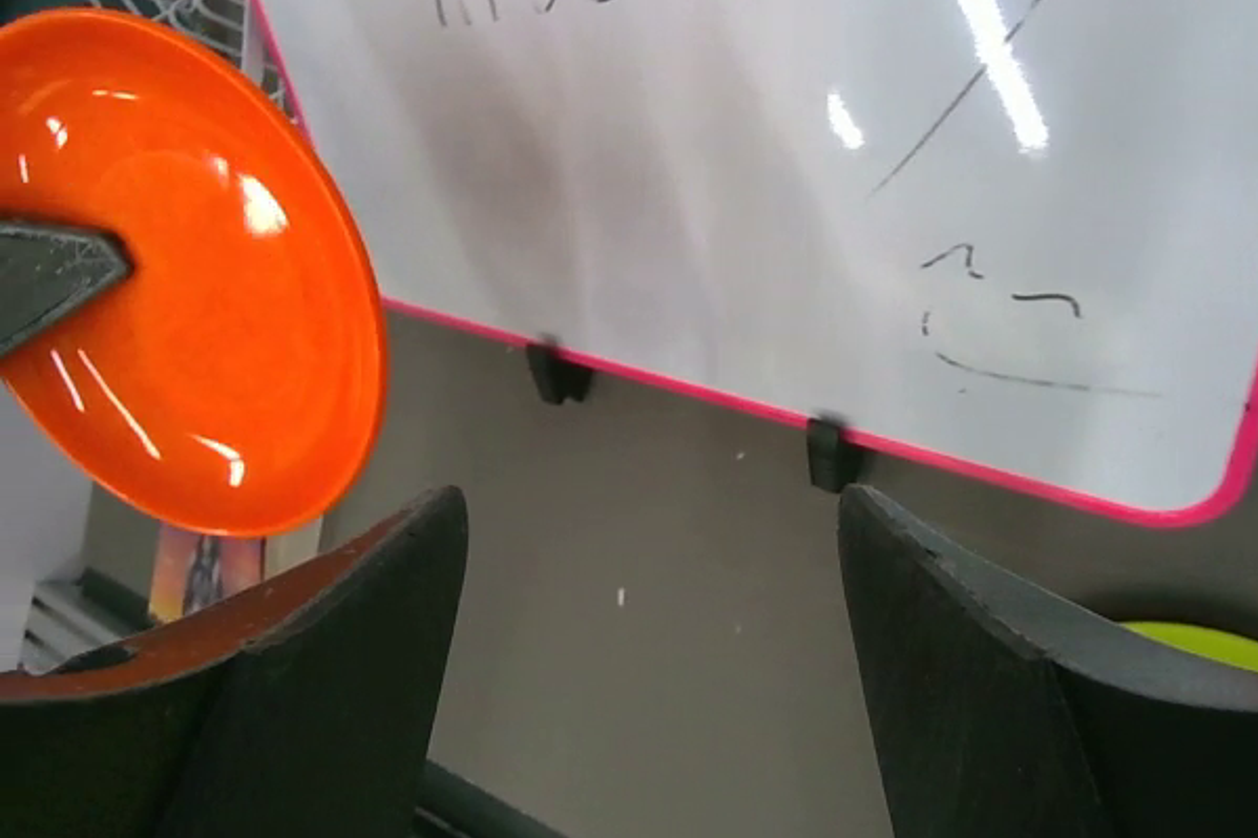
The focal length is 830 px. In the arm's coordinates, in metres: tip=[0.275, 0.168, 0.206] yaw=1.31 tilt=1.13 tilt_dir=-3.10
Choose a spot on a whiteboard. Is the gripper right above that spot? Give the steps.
Whiteboard: at (958, 169)
Spot straight below the gripper: (928, 519)
Error right in the image ≈ 0.037 m
Error up in the image ≈ 0.094 m
Image right, in the arm's axes = (cos(yaw), sin(yaw)) = (cos(1.31), sin(1.31)) = (0.258, 0.966)
Image up, in the arm's axes = (-sin(yaw), cos(yaw)) = (-0.966, 0.258)
Move = error right × image right + error up × image up = 0.037 × (0.258, 0.966) + 0.094 × (-0.966, 0.258) = (-0.081, 0.060) m
Goal = tip + move = (0.275, 0.168) + (-0.081, 0.060) = (0.194, 0.228) m
Length of the move = √((-0.081)² + 0.060²) = 0.101 m
Lined up (within 0.02 m)? 0.101 ≥ 0.02, so no
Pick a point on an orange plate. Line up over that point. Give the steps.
Orange plate: at (217, 389)
Spot straight below the gripper: (928, 519)
Error right in the image ≈ -0.160 m
Error up in the image ≈ 0.036 m
Image right, in the arm's axes = (cos(yaw), sin(yaw)) = (cos(1.31), sin(1.31)) = (0.258, 0.966)
Image up, in the arm's axes = (-sin(yaw), cos(yaw)) = (-0.966, 0.258)
Move = error right × image right + error up × image up = -0.160 × (0.258, 0.966) + 0.036 × (-0.966, 0.258) = (-0.076, -0.145) m
Goal = tip + move = (0.275, 0.168) + (-0.076, -0.145) = (0.199, 0.023) m
Length of the move = √((-0.076)² + (-0.145)²) = 0.164 m
Lined up before the move (within 0.02 m)? 0.164 ≥ 0.02, so no
